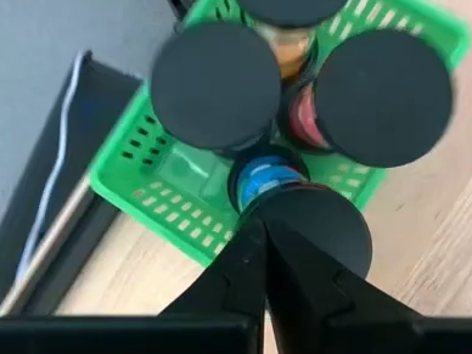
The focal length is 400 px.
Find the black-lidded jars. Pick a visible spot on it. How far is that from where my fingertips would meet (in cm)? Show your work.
Where the fingertips would meet: at (259, 230), depth ≈ 11.0 cm
Black-lidded jars: at (214, 84), depth ≈ 12.5 cm
Ahead = object depth - fingertip depth = 12.5 - 11.0 = 1.5 cm
Right of the fingertips ≈ -1.3 cm
Down from the fingertips ≈ -4.4 cm
Total distance = √(ahead² + right² + down²) = √(1.5² + (-1.3)² + (-4.4)²) = 4.8 cm
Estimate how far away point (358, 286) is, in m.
0.066
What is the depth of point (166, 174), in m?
0.222
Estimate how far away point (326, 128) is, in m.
0.120
